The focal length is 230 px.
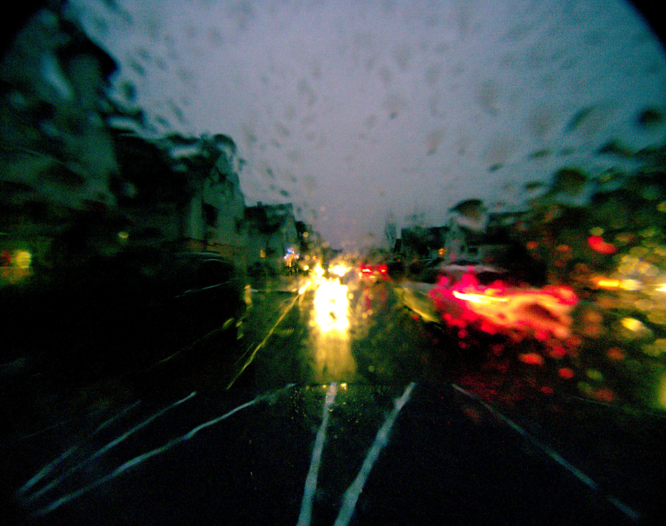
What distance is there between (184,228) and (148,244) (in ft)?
6.75

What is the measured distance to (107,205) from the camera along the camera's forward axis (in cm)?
685

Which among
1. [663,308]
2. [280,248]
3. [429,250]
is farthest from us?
[429,250]

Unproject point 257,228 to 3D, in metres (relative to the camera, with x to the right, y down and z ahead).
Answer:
(-10.52, -5.10, 31.97)

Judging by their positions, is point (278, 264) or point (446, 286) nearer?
point (446, 286)

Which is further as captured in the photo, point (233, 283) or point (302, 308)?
point (302, 308)

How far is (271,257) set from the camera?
3232 centimetres

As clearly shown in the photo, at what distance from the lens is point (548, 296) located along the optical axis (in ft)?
10.9

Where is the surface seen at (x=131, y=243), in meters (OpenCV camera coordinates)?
(-10.33, -1.15, 11.92)

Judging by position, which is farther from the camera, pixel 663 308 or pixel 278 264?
pixel 278 264

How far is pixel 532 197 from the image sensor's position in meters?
7.63

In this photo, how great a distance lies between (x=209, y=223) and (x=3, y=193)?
35.1 ft

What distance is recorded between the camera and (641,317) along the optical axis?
15.9ft

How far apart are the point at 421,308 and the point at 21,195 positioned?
8626 mm

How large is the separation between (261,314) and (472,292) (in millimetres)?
6153

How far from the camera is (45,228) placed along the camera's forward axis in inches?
216

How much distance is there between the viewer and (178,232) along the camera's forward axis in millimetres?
11955

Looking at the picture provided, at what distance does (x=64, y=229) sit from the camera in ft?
19.2

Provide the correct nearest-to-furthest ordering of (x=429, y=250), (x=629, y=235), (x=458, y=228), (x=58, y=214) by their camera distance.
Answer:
(x=58, y=214) < (x=629, y=235) < (x=458, y=228) < (x=429, y=250)

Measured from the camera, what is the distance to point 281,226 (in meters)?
31.3

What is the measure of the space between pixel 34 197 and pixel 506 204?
41.3 ft

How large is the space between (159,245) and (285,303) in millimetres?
7537

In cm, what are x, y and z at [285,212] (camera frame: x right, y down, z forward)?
(-715, -770, 3395)
